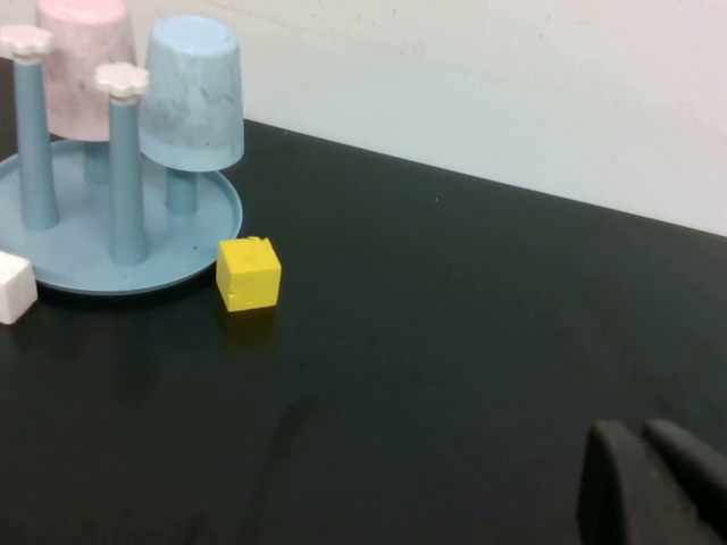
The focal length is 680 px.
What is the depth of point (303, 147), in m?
0.52
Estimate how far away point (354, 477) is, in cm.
31.7
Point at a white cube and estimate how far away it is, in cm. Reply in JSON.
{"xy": [18, 290], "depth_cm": 34.0}
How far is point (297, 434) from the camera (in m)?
0.33
